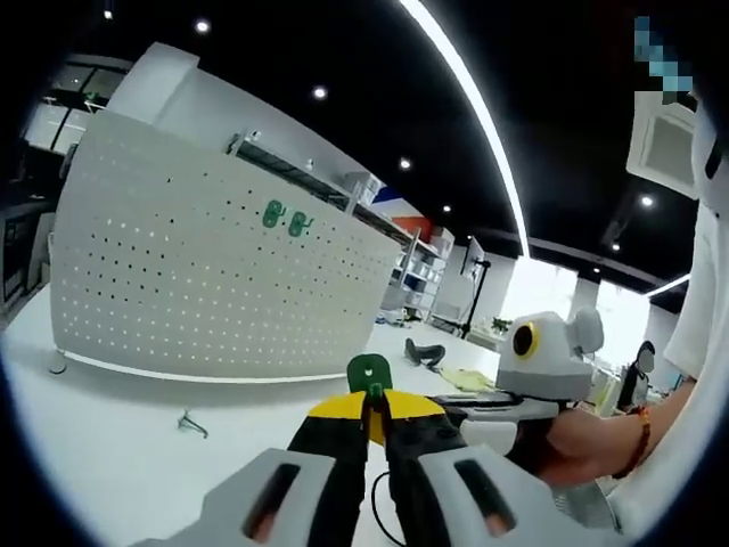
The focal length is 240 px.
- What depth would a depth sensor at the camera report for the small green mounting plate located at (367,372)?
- 13.4 cm
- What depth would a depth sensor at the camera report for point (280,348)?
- 43.6 cm
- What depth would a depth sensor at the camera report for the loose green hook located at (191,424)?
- 21.8 cm
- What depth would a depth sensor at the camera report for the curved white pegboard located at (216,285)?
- 32.0 cm
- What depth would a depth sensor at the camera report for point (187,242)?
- 27.0 cm
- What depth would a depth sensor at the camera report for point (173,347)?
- 27.9 cm
